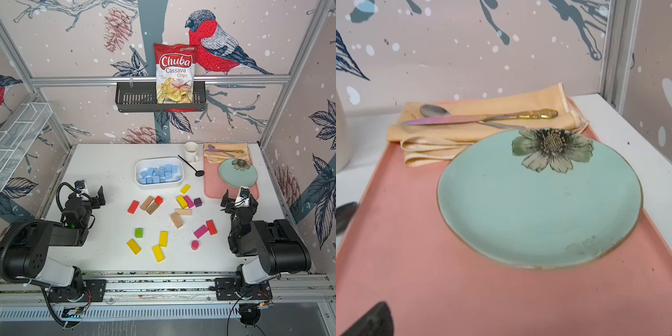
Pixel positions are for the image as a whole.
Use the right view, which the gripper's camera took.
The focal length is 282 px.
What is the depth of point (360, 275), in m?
0.225
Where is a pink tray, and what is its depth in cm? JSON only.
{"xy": [481, 324], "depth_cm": 19.5}
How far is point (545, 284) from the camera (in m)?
0.219
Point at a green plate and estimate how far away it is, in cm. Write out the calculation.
Location: (538, 207)
Opposite edges: (438, 202), (642, 194)
Apparent span = sqrt((642 - 438)^2 + (202 - 194)^2) = 204 px
True span: about 19.0 cm
Depth = focal length * true span / apparent span = 282 * 19.0 / 204 = 26.3 cm
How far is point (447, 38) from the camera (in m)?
0.464
